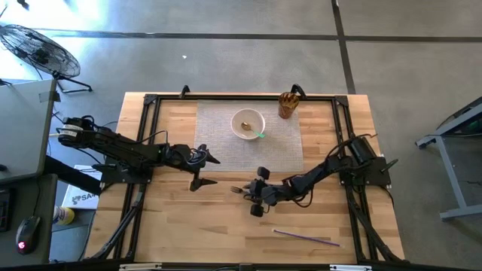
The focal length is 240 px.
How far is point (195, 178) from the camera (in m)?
0.871
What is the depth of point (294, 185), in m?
0.842
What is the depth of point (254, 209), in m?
0.884
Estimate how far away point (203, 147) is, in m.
0.936
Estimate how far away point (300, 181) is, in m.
0.820
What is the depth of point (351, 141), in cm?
70.4
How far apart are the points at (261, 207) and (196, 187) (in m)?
0.260
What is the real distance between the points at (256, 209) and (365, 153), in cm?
42.5
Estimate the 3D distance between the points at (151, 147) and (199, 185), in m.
0.216
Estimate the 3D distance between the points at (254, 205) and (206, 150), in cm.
27.5
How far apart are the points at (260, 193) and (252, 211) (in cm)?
8.0
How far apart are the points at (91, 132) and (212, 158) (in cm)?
42.3
